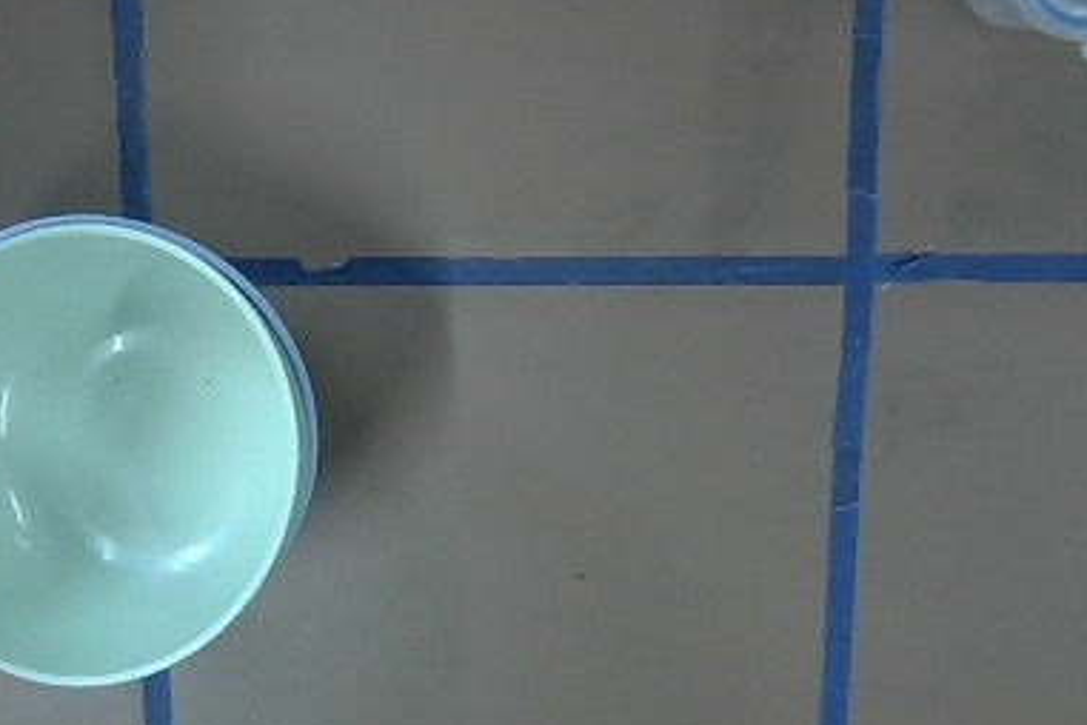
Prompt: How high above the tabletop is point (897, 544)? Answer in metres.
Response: around 0.000 meters

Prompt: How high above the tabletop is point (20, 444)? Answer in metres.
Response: around 0.017 meters

